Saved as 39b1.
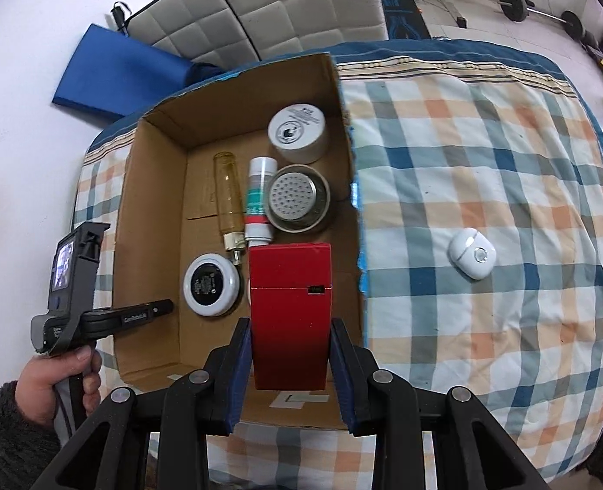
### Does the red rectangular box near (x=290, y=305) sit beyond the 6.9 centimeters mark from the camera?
yes

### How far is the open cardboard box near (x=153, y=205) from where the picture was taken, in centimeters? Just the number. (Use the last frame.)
30.7

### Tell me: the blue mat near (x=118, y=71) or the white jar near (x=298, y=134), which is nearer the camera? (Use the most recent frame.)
white jar

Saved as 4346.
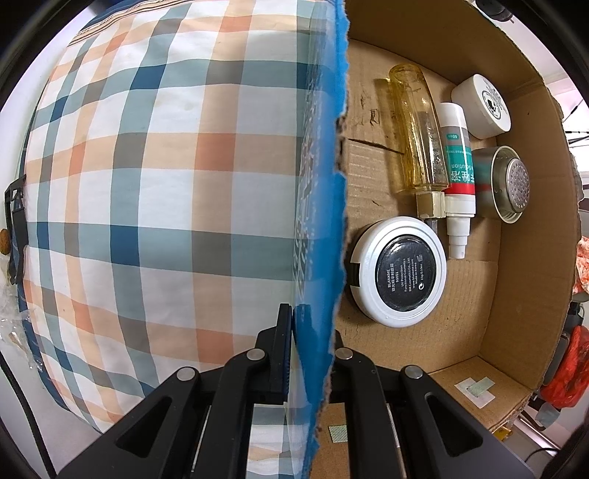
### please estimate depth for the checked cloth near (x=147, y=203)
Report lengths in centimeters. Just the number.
14.0

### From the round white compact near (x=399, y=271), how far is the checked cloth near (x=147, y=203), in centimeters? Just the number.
18.4

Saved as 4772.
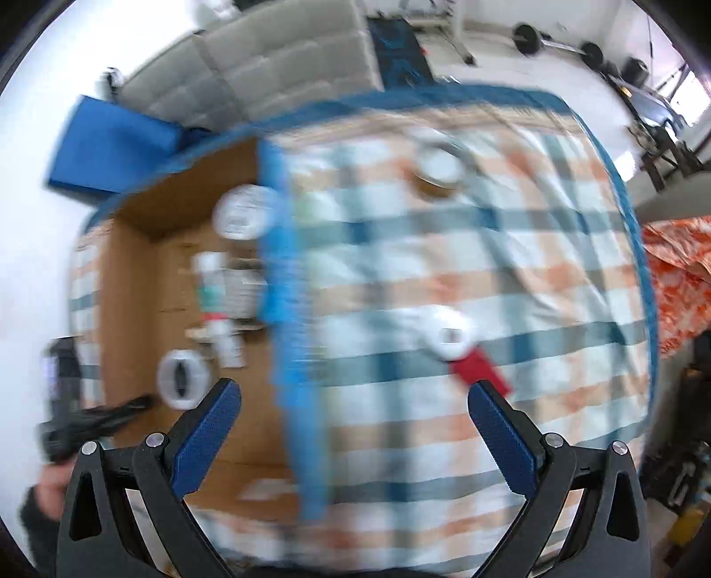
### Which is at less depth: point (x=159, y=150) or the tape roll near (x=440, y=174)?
tape roll near (x=440, y=174)

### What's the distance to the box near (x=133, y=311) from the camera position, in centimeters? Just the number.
28.2

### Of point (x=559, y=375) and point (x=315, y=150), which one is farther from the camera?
point (x=315, y=150)

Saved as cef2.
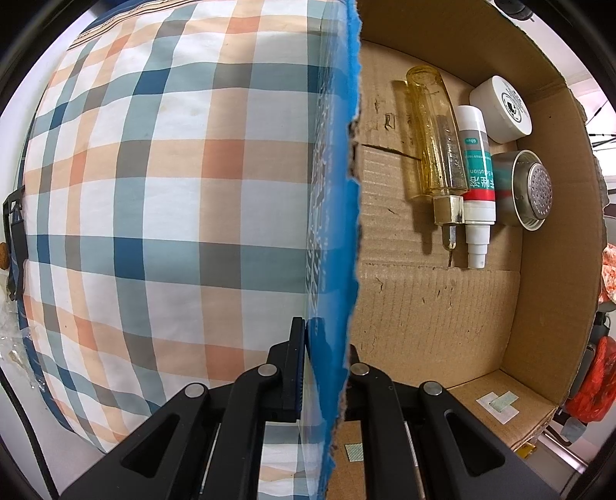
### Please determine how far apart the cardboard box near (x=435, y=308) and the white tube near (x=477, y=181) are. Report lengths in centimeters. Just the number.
11.0

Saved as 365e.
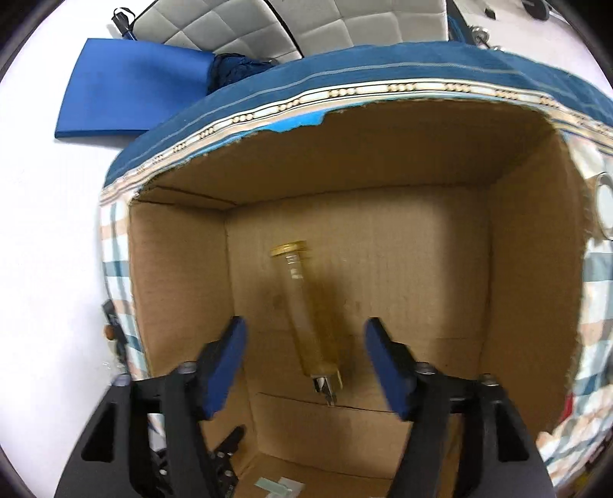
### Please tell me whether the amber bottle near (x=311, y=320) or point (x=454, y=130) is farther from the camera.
amber bottle near (x=311, y=320)

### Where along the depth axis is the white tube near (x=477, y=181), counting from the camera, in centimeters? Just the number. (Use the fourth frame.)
14.3

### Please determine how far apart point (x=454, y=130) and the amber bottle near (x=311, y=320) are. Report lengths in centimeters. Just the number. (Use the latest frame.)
16.5

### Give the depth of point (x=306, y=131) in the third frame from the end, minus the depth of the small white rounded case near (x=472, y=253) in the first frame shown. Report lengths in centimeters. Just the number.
7.9

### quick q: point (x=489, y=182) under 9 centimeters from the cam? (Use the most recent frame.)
no

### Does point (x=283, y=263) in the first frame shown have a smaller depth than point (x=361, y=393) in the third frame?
yes

